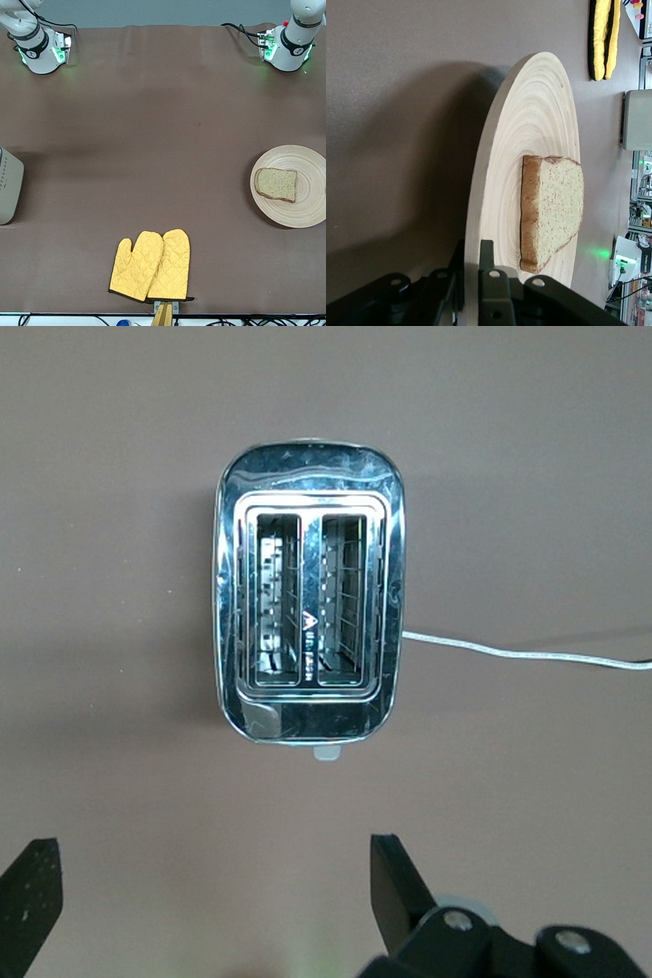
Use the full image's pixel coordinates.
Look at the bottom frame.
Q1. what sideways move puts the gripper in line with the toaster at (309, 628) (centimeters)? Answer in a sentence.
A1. The left/right displacement of the toaster at (309, 628) relative to the tool tip is 6.1 cm to the right.

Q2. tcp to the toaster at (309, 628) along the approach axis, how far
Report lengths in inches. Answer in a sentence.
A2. Moving straight along its axis, the tool tip reaches the level of the toaster at (309, 628) after 10.7 in.

